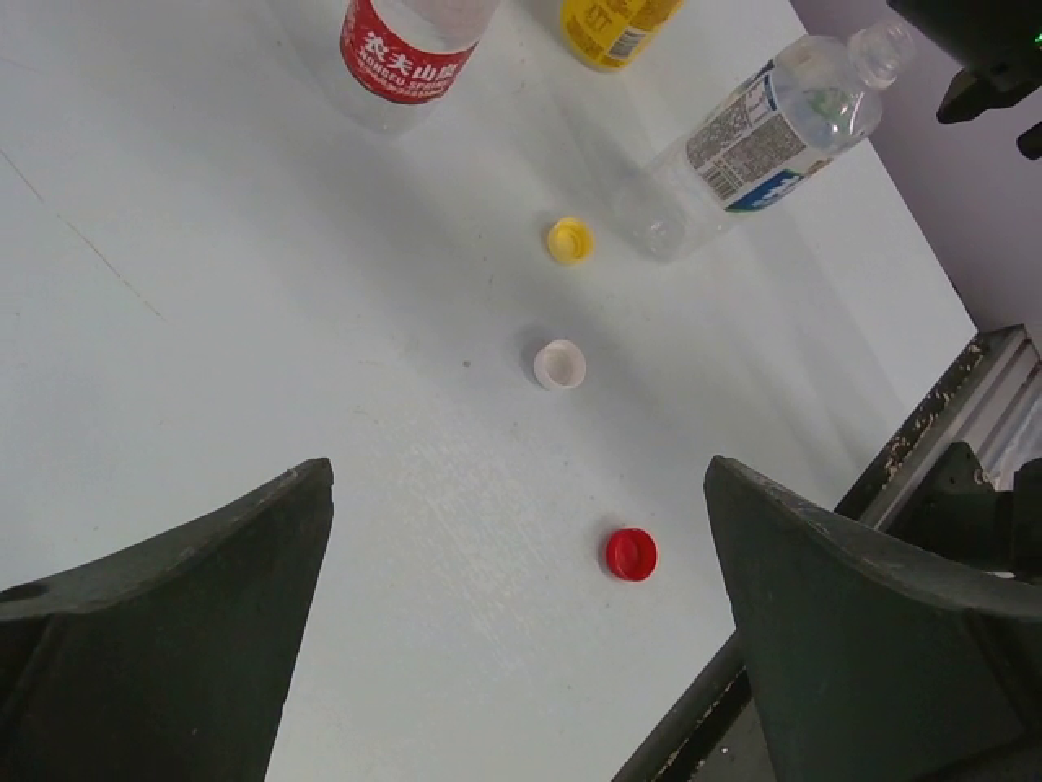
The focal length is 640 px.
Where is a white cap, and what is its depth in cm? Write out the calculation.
Position in the image: (559, 362)
Opposite edges: (534, 365), (585, 365)
Apparent size = 585 - 534 = 51 px
Real size ≈ 3.3 cm
Distance = focal length * real size / apparent size = 640 * 3.3 / 51 = 41.4 cm
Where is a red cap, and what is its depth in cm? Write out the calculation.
Position in the image: (630, 554)
Opposite edges: (604, 554), (656, 554)
Apparent size = 656 - 604 = 52 px
Real size ≈ 3.4 cm
Distance = focal length * real size / apparent size = 640 * 3.4 / 52 = 41.8 cm
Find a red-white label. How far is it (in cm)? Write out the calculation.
Position in the image: (393, 69)
Opposite edges: (342, 33), (451, 82)
Apparent size = sqrt((451 - 342)^2 + (82 - 33)^2) = 120 px
Real size ≈ 6.1 cm
Distance = focal length * real size / apparent size = 640 * 6.1 / 120 = 32.5 cm
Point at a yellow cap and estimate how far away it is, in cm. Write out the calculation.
Position in the image: (570, 240)
Opposite edges: (554, 225), (586, 257)
Apparent size = sqrt((586 - 554)^2 + (257 - 225)^2) = 45 px
Real size ≈ 3.1 cm
Distance = focal length * real size / apparent size = 640 * 3.1 / 45 = 44.1 cm
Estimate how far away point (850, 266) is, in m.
0.578
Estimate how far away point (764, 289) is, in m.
0.517
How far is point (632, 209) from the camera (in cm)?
45.5
